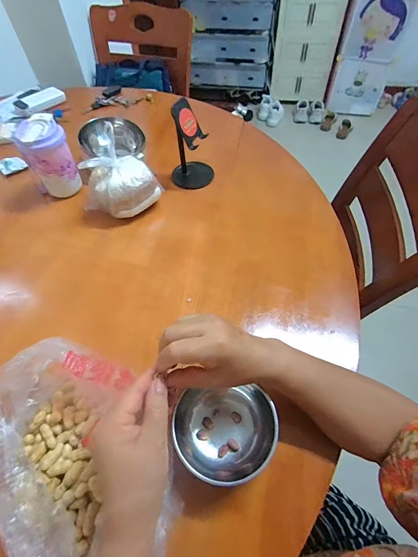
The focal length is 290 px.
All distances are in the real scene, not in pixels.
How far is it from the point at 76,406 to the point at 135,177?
0.40 m

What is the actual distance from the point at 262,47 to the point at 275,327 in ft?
7.94

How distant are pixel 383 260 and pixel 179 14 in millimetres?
1083

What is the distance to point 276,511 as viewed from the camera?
32.0 centimetres

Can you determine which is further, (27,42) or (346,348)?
(27,42)

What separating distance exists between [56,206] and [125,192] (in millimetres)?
194

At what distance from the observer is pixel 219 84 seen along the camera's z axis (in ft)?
7.85

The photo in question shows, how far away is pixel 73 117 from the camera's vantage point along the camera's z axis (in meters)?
0.88

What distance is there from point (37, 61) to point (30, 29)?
0.312ft

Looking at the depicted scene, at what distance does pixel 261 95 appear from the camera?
2.32 meters

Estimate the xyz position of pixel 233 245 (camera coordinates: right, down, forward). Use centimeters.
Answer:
(4.6, -6.3, 54.8)

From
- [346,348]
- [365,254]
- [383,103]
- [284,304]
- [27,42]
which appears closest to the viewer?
[346,348]

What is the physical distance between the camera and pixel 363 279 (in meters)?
0.63

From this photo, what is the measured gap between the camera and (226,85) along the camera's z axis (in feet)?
7.64

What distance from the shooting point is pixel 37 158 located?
0.55m

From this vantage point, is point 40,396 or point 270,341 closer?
point 270,341

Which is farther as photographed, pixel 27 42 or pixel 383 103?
pixel 383 103

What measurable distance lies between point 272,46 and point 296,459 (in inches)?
103.16

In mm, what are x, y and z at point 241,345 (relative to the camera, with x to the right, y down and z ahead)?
(33, 69, 296)

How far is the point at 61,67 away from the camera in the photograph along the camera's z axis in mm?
1135

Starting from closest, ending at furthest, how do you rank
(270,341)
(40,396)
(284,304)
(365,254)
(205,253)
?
1. (270,341)
2. (40,396)
3. (284,304)
4. (205,253)
5. (365,254)

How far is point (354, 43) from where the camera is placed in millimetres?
1901

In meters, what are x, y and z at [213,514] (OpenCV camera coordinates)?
(0.005, 0.262, 0.322)
